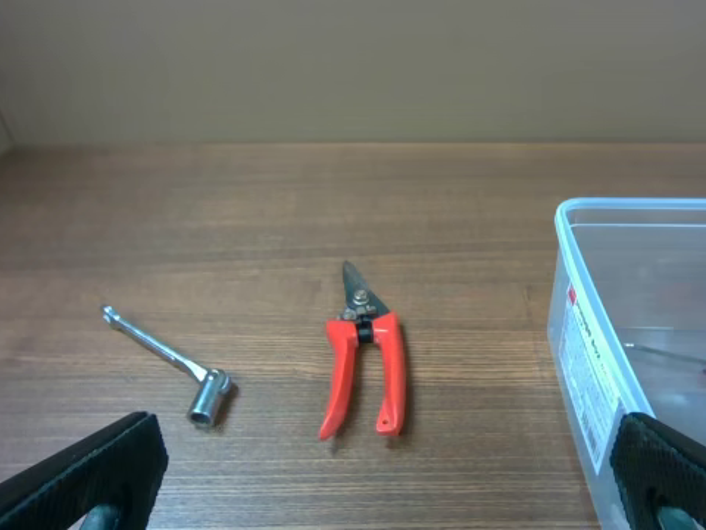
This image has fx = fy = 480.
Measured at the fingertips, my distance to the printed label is 149 millimetres.
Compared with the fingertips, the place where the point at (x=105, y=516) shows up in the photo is lower.
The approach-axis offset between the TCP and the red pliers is 214 millimetres.
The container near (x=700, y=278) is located 294 millimetres from the end effector's fingertips.
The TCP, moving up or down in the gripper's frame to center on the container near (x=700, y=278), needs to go 71 millimetres down.
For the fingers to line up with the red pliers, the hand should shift 18 millimetres left.
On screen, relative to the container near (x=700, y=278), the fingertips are lower.
